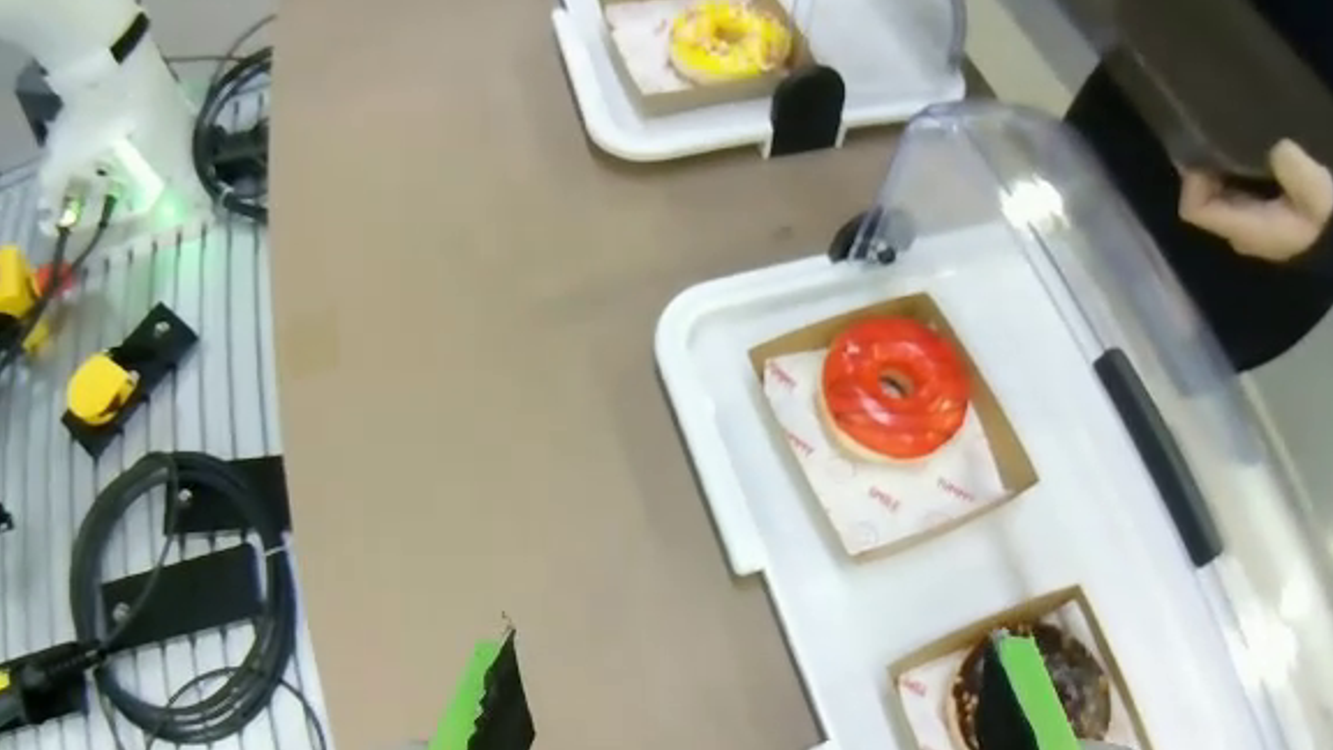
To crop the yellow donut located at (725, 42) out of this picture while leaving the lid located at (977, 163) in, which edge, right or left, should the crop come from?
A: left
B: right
A
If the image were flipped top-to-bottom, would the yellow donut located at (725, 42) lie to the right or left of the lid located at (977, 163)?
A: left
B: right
A
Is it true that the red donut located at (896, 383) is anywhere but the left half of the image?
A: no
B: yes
B
